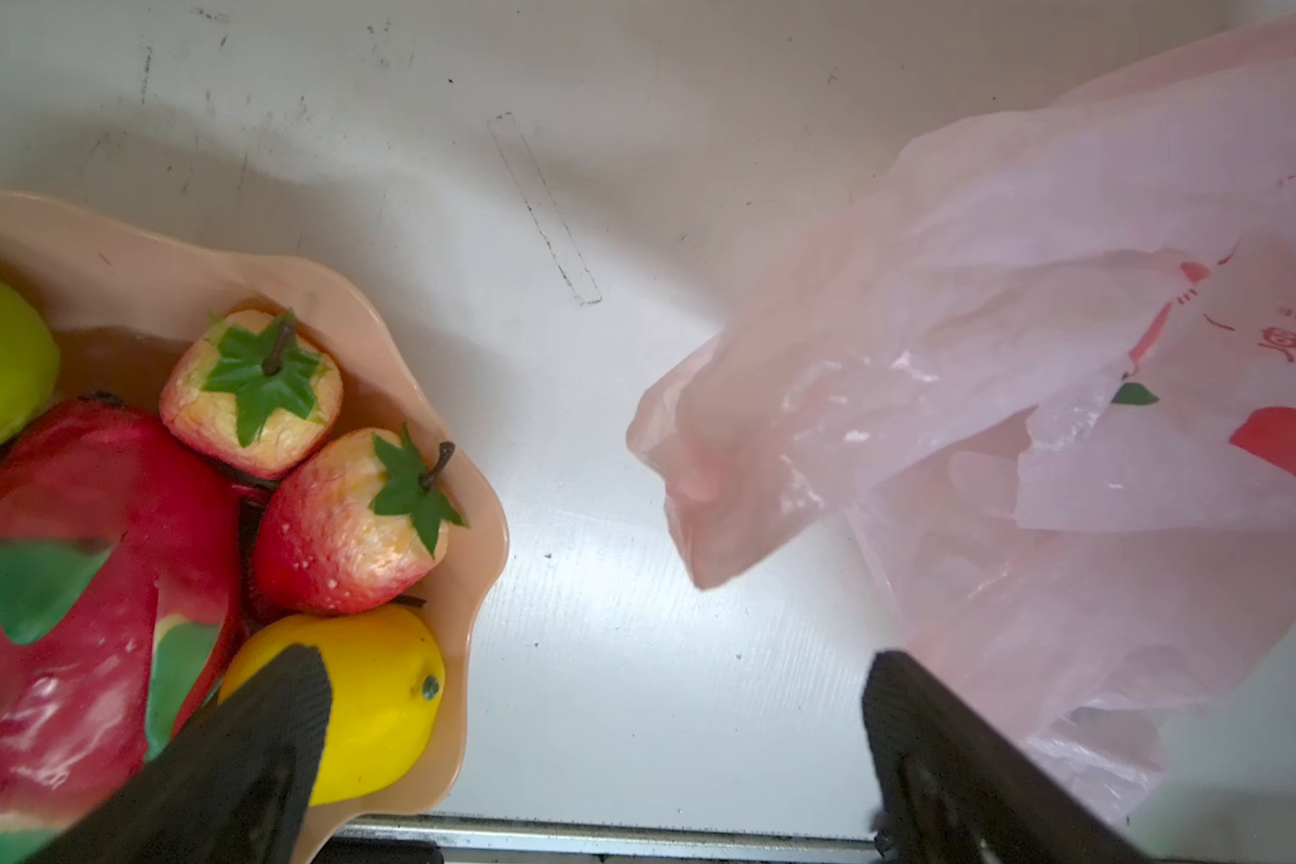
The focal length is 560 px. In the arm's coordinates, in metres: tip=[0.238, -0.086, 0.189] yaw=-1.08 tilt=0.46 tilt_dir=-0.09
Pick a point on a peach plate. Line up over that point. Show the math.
Peach plate: at (482, 553)
Spot straight below the gripper: (500, 445)
Gap right in the picture ~ -0.012 m
Gap up in the picture ~ -0.025 m
Picture right, in the arm's axes = (cos(yaw), sin(yaw)) = (cos(-1.08), sin(-1.08)) = (0.471, -0.882)
Picture up, in the arm's axes = (-sin(yaw), cos(yaw)) = (0.882, 0.471)
Move = gap right * picture right + gap up * picture up = -0.012 * (0.471, -0.882) + (-0.025) * (0.882, 0.471) = (-0.028, -0.001) m
Target = tip + move = (0.238, -0.086) + (-0.028, -0.001) = (0.210, -0.087) m
Distance to move = sqrt((-0.028)**2 + (-0.001)**2) = 0.028 m
Lined up before the move (within 0.02 m)? 0.028 >= 0.02, so no
